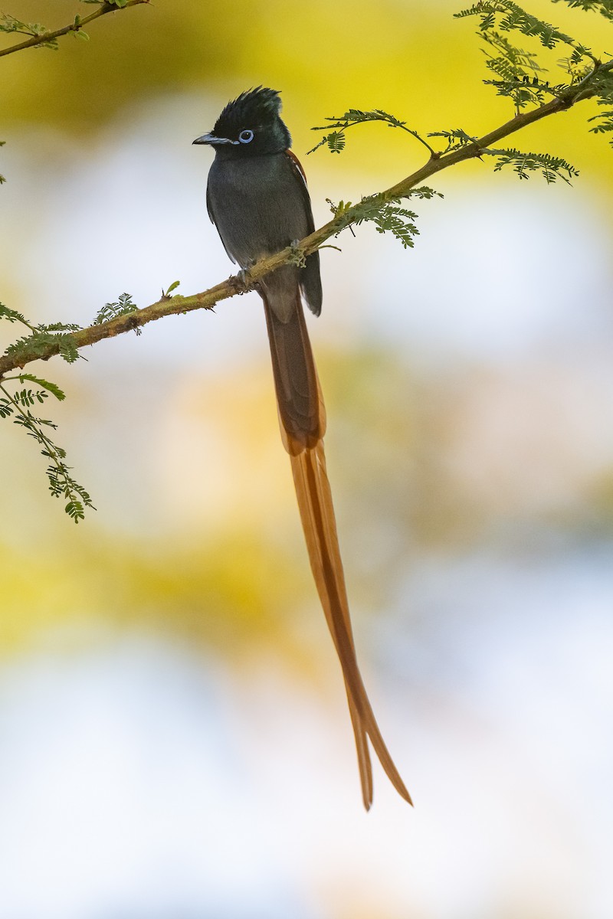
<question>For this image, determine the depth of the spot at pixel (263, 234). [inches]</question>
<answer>27.3 inches from the camera.</answer>
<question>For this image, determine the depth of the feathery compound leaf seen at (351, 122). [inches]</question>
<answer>20.9 inches from the camera.</answer>
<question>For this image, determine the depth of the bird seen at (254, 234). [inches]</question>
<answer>27.3 inches from the camera.</answer>
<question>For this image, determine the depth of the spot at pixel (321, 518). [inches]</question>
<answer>23.1 inches from the camera.</answer>
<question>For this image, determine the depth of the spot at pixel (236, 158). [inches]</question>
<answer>26.9 inches from the camera.</answer>
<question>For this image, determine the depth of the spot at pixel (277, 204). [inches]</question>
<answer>27.0 inches from the camera.</answer>
